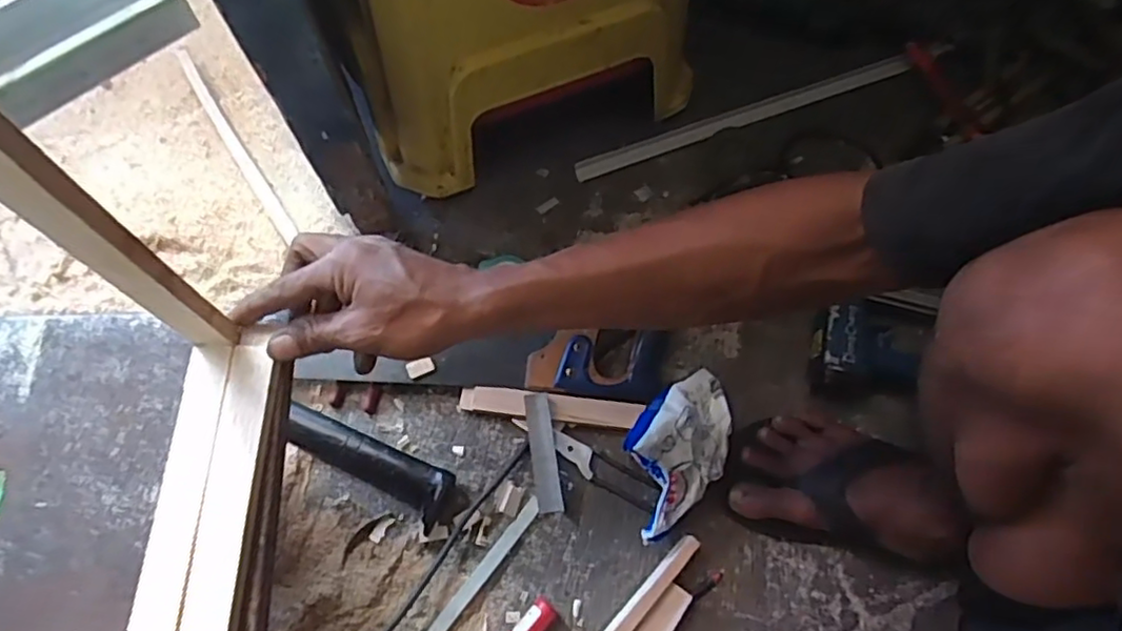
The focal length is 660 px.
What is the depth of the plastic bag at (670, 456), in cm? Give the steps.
Endpoints: (706, 369), (646, 544)
Actual size ≈ 17.4 cm
Size in pixels = √((706 - 646)² + (544 - 369)²) = 185 px
Distance from the camera = focal length × actual size / size in pixels = 660 × 17.4 / 185 = 62.1 cm
